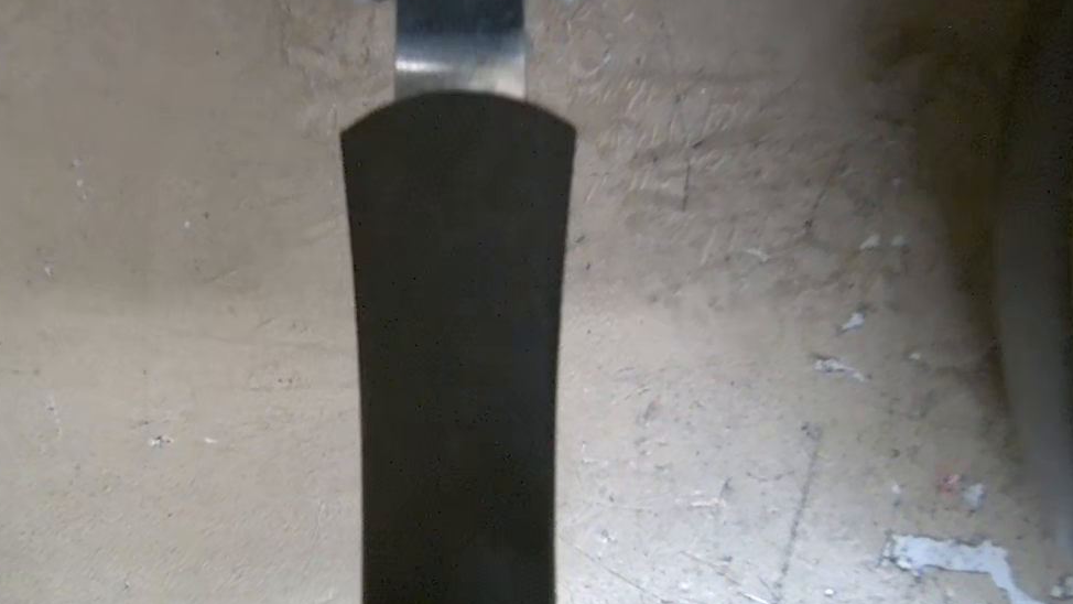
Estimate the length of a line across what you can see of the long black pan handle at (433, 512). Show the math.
Real span ≈ 2.8 cm
Edge pixels: (361, 512), (555, 512)
Apparent span = 555 - 361 = 194 px
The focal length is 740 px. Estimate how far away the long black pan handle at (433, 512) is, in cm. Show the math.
Depth = focal length · real span / apparent span = 740 · 2.8 / 194 = 10.7 cm
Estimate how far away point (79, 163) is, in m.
0.20
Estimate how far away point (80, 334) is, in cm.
20.3
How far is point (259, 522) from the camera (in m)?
0.20
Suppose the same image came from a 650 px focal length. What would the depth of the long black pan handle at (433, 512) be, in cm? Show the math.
Depth = focal length · real span / apparent span = 650 · 2.8 / 194 = 9.4 cm
